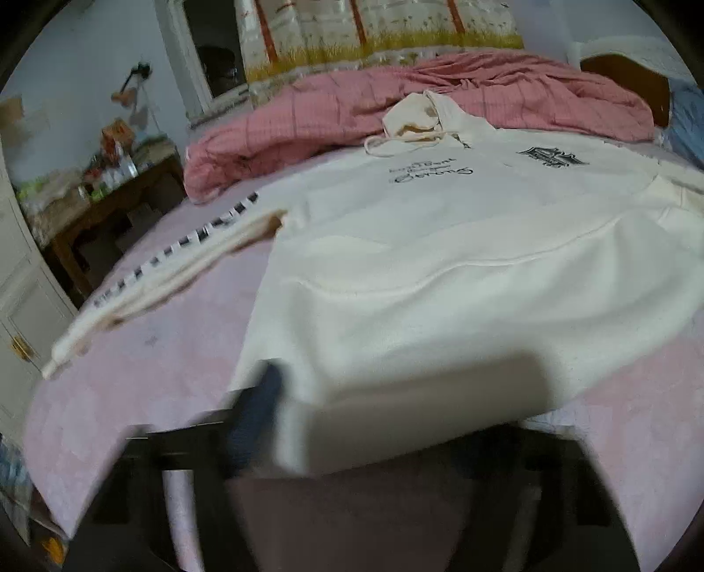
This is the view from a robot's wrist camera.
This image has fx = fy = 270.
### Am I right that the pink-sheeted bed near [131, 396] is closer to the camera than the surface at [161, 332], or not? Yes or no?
Yes

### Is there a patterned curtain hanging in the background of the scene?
Yes, a patterned curtain is visible.

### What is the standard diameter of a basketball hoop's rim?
18 inches (about 46 cm)

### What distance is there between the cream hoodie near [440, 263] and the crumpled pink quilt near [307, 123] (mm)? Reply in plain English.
Measured point to point, the cream hoodie near [440, 263] and the crumpled pink quilt near [307, 123] are 545 millimetres apart.

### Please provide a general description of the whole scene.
A cream garment with dark printed markings is spread out on a bed with a pink sheet, with a crumpled pink cover behind it. The dark jaws of a gripper appear blurred in the foreground. A cluttered wooden table, a white cabinet and a patterned curtain are visible in the surrounding room.

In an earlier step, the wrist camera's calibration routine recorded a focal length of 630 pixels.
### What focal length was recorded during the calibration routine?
The recorded focal length was 630 pixels.

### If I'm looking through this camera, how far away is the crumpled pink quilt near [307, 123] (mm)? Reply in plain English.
In this image, the depth of the crumpled pink quilt near [307, 123] is roughly 528 millimetres.

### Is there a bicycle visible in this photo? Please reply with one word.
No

